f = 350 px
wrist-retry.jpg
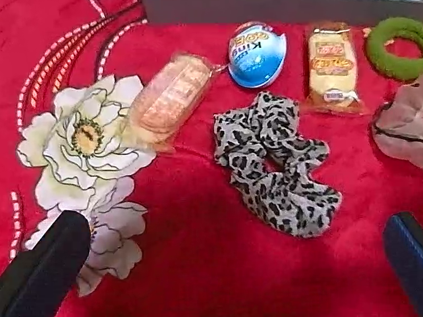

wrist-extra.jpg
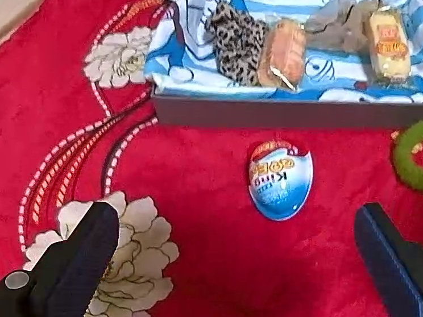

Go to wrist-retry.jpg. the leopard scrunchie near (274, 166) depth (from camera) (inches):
9.0
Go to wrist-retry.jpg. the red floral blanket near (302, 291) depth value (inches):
7.6
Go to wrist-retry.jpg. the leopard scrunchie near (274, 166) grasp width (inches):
2.5
